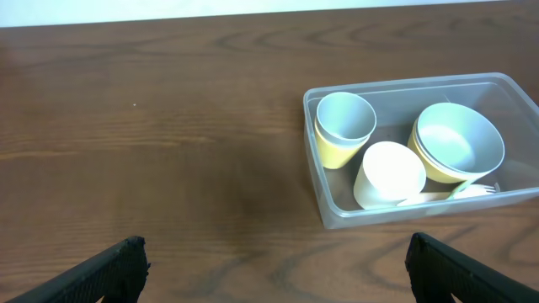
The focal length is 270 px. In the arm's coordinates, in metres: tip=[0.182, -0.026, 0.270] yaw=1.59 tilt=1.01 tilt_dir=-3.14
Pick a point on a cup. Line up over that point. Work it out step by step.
Cup: at (345, 121)
Going straight down, the gripper lands at: (263, 299)
Gap right in the image ~ 0.108 m
Gap up in the image ~ 0.216 m
Image right, in the arm's axes = (cos(yaw), sin(yaw)) = (cos(1.59), sin(1.59)) = (-0.019, 1.000)
Image up, in the arm's axes = (-sin(yaw), cos(yaw)) = (-1.000, -0.019)
Move = gap right * image right + gap up * image up = 0.108 * (-0.019, 1.000) + 0.216 * (-1.000, -0.019) = (-0.218, 0.104) m
Goal = tip + move = (0.182, -0.026) + (-0.218, 0.104) = (-0.036, 0.078) m
Length of the move = sqrt((-0.218)**2 + 0.104**2) = 0.242 m
Lined up to begin with (within 0.02 m)? 0.242 >= 0.02, so no
